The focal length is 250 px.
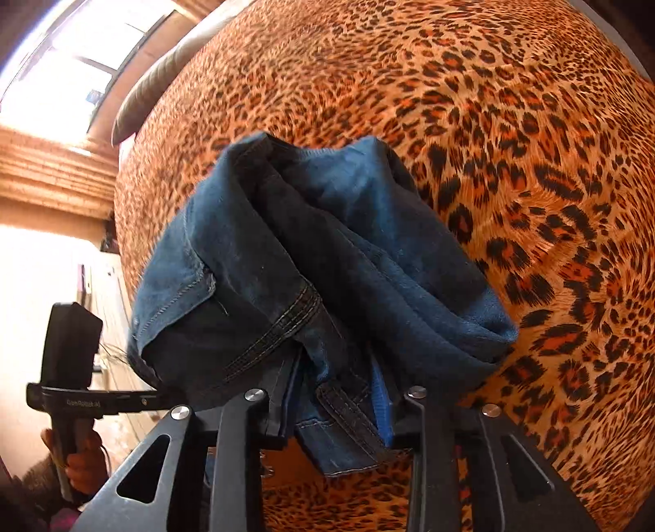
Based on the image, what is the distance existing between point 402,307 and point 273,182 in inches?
3.12

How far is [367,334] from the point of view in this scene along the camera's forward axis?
10.3 centimetres

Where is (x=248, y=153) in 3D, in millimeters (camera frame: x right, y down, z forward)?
(-41, -60, 107)

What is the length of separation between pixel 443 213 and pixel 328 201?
61mm

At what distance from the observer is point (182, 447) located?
0.047 metres

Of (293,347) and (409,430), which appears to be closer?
(409,430)

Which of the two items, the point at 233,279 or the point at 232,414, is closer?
the point at 232,414

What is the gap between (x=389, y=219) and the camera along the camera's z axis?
102 millimetres

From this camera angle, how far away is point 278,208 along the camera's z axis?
4.15 inches

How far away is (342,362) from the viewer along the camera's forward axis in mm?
97

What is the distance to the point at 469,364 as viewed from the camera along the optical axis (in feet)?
0.286

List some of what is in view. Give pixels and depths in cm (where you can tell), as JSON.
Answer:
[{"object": "pillow", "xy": [152, 89]}, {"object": "bright window", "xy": [77, 53]}, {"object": "leopard bed cover", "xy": [512, 143], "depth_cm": 10.1}, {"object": "jeans", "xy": [286, 245], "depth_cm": 10.4}]

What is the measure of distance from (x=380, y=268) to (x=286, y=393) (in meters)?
0.060

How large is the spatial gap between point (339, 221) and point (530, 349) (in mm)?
116

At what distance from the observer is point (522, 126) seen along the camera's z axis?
0.097 meters

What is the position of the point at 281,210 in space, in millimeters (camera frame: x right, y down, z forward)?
(-22, -29, 105)

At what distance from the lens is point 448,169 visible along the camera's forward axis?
0.392 feet
